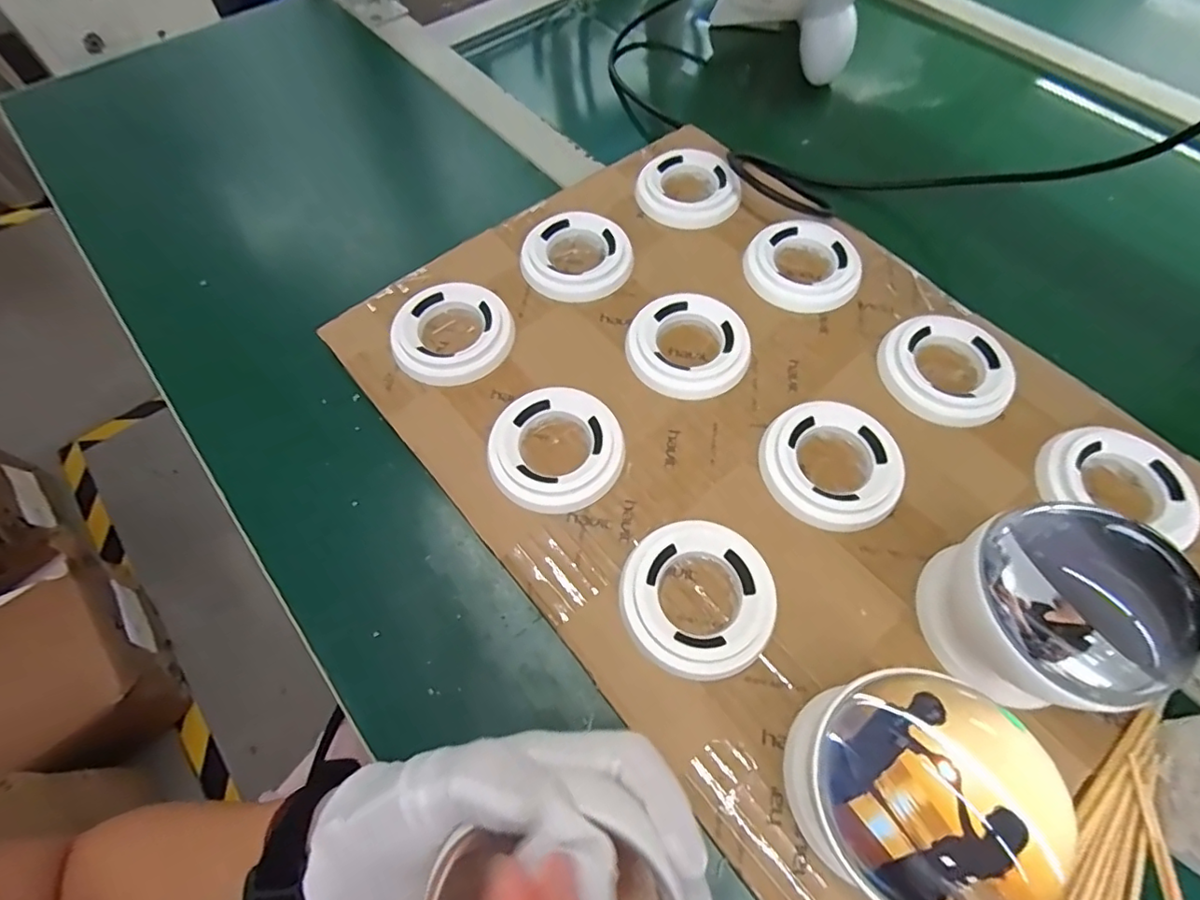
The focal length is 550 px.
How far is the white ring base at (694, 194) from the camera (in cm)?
38.6
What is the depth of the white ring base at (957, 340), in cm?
31.7
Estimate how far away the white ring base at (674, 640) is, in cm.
26.0
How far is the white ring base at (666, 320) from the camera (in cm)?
32.5
